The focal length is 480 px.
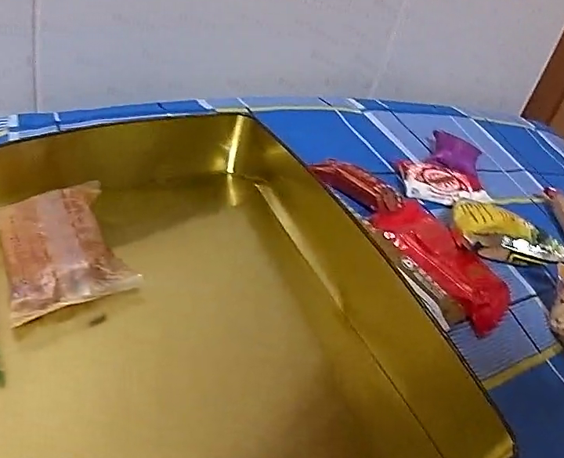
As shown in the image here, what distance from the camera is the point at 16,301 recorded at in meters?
0.217

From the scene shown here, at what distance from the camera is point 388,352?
0.808ft

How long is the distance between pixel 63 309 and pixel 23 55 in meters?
0.260

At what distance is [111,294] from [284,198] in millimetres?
126

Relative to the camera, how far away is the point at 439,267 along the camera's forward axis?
0.318 m

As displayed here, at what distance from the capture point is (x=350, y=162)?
416 mm

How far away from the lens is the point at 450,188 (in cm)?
40.3

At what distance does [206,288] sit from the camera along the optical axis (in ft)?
0.873

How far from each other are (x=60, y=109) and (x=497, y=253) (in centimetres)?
40.2

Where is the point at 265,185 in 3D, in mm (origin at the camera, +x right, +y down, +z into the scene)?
(-11, -30, 329)

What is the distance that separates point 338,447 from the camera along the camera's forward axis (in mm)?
210

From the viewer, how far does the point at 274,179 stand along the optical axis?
1.043 ft

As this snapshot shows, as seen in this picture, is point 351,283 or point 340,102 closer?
point 351,283

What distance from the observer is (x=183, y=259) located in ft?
0.915

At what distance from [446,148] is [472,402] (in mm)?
305

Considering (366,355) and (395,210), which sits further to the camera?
(395,210)

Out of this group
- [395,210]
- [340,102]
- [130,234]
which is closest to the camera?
[130,234]

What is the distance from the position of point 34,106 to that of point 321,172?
26.8 cm

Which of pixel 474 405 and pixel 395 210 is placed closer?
pixel 474 405

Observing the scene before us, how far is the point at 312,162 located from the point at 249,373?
0.216m

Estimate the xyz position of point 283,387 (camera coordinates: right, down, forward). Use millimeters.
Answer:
(1, 78, 229)

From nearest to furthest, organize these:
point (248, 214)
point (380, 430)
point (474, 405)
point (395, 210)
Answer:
point (474, 405) → point (380, 430) → point (248, 214) → point (395, 210)

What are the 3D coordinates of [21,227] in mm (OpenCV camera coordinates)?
(-144, -7, 241)
